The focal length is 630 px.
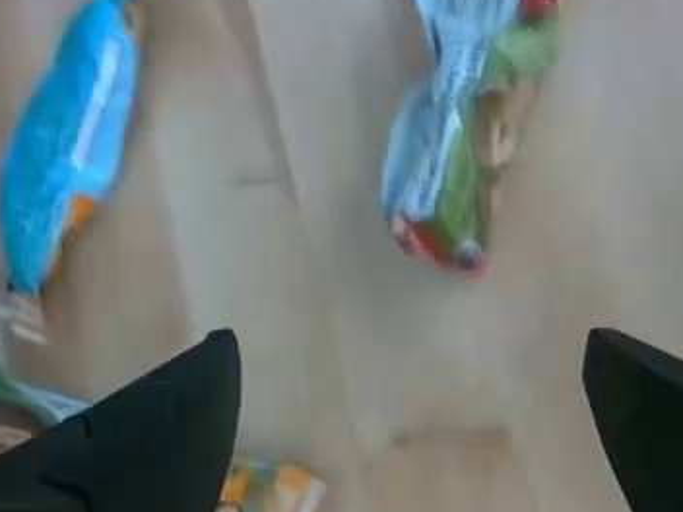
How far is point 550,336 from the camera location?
17.3 cm

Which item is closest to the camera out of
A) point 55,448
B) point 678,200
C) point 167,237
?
point 55,448

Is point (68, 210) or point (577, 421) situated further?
point (68, 210)

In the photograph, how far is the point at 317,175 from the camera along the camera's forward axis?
20.2 cm

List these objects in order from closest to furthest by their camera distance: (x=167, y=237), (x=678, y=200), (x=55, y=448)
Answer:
(x=55, y=448), (x=678, y=200), (x=167, y=237)

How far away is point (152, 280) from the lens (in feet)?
0.717

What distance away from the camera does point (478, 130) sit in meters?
0.163

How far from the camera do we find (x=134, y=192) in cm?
22.5

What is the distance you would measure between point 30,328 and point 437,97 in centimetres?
15.4

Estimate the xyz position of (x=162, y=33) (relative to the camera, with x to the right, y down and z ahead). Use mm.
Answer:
(-64, -79, 228)

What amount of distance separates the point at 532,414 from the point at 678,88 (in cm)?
9.8

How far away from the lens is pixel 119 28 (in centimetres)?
20.7

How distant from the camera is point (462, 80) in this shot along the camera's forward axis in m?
0.163

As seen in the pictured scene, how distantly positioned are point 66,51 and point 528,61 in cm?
14.9

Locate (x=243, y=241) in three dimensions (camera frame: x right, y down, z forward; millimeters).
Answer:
(-32, -5, 208)

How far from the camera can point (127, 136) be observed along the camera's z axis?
0.749 ft

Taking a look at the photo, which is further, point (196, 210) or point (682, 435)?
point (196, 210)

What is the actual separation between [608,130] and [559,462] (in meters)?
0.093

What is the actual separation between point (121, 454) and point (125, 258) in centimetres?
16.6

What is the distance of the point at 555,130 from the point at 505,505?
0.106 m

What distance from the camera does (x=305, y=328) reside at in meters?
0.198

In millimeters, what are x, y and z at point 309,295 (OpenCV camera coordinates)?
(-10, 12, 199)

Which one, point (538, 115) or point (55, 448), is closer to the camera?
point (55, 448)
